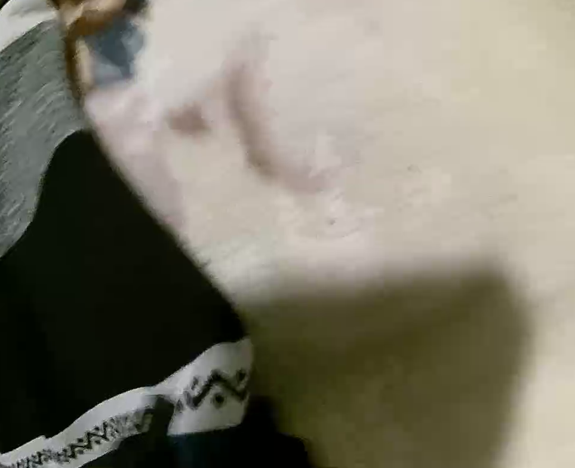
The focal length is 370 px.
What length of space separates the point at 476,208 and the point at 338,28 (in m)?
0.054

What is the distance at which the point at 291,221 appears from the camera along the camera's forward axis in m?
0.090

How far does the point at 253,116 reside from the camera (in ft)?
0.300

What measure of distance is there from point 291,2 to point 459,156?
5.8 centimetres

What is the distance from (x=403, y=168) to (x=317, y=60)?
0.034 meters

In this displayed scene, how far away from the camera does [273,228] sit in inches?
3.60

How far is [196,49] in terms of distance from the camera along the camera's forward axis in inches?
3.76

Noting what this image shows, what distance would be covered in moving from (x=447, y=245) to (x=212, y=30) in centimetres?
8.3

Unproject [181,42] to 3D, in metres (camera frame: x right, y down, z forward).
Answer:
(-0.028, -0.059, 0.097)

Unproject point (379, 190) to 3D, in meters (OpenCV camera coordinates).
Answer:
(0.021, -0.010, 0.083)

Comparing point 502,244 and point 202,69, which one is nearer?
point 502,244

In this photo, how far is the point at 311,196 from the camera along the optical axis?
0.088 metres

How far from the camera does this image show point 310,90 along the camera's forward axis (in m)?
0.086

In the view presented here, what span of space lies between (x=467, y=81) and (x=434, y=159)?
0.022 metres

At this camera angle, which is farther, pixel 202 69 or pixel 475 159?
pixel 202 69

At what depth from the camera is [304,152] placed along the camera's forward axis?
0.289ft

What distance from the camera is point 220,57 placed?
94 mm

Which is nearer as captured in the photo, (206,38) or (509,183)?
(509,183)

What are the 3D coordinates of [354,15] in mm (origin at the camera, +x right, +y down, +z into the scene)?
(20, -57, 82)

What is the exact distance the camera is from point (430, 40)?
77mm

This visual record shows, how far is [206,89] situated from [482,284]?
0.085m
